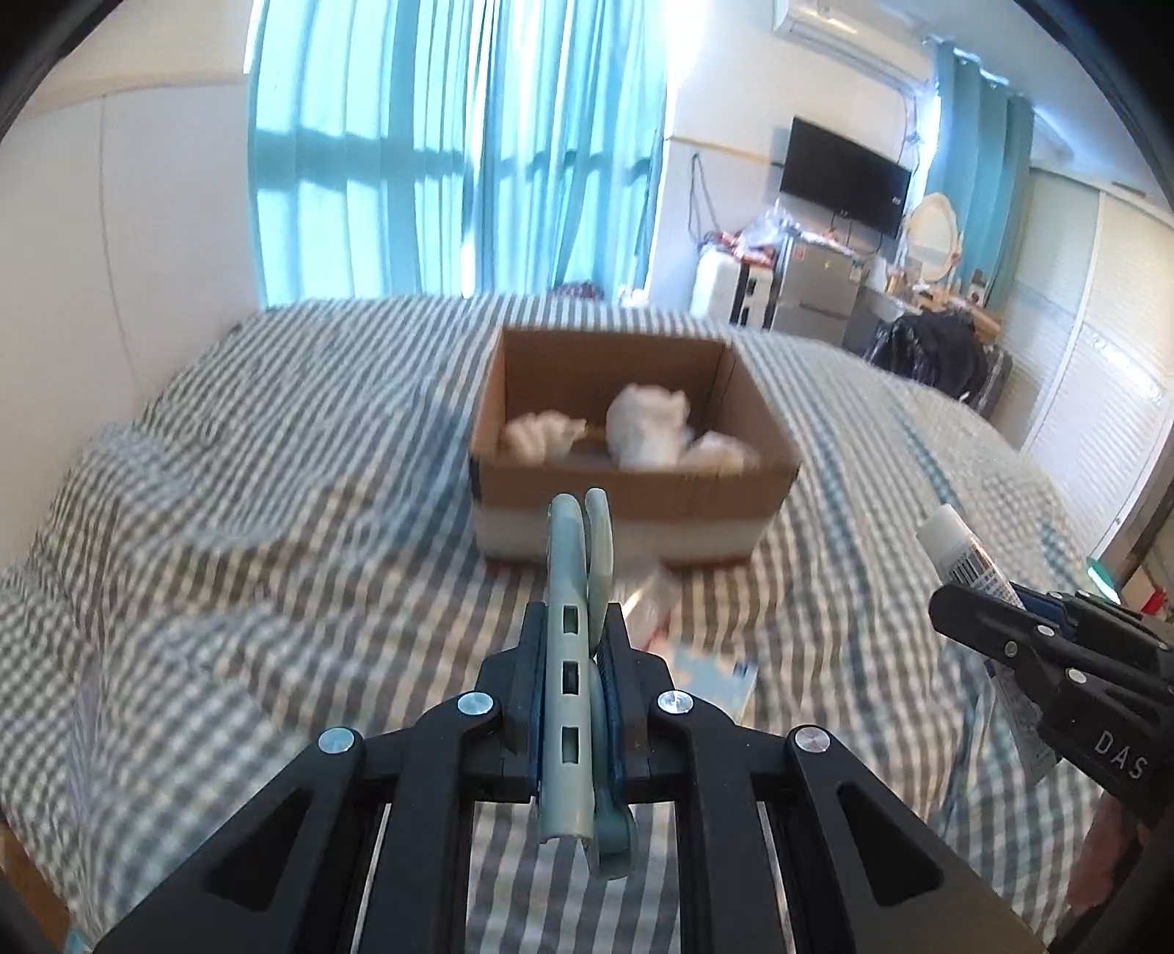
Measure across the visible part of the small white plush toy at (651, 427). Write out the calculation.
Actual size ~ 7.2 cm
Edge pixels: (606, 427), (687, 427)
Size in the image = 687 - 606 = 81 px
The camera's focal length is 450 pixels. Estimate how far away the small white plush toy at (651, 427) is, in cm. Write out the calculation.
Distance = focal length * actual size / size in the image = 450 * 7.2 / 81 = 40.0 cm
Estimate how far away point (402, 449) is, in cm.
39.0
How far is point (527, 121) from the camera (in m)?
1.601
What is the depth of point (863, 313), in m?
1.788
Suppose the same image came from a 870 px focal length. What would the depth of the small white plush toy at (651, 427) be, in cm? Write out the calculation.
Distance = focal length * actual size / size in the image = 870 * 7.2 / 81 = 77.3 cm
